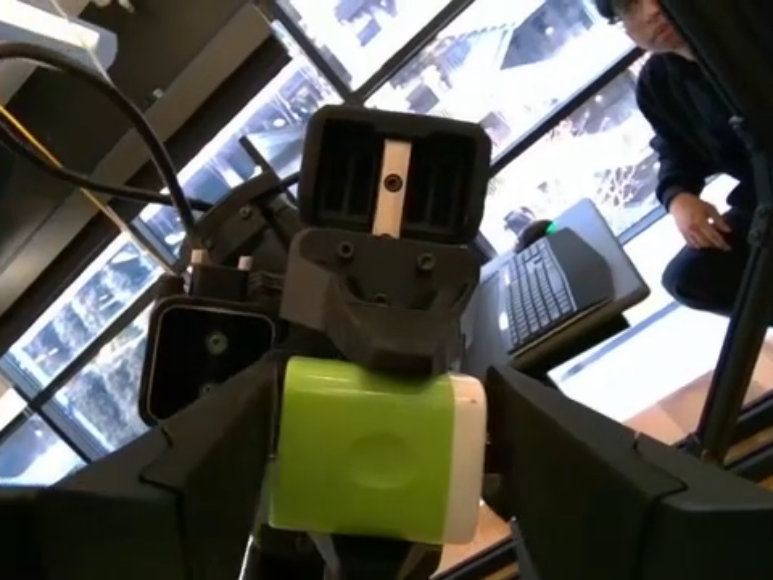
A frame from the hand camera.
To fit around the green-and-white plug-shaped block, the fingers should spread 37 mm.
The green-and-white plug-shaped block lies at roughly 93 mm from the camera.
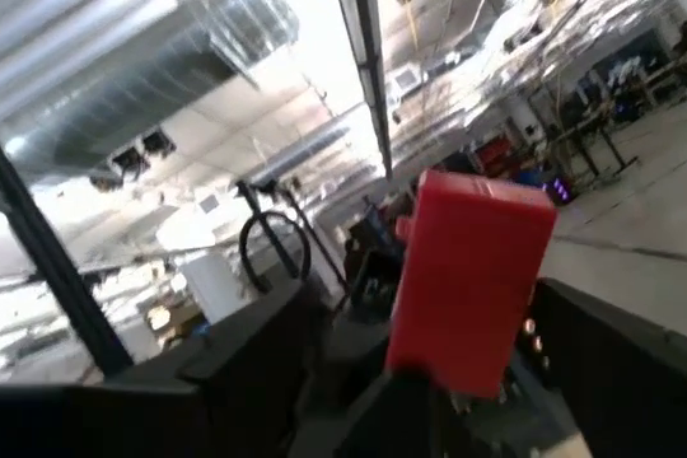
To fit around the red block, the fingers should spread 33 mm.
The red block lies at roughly 101 mm from the camera.
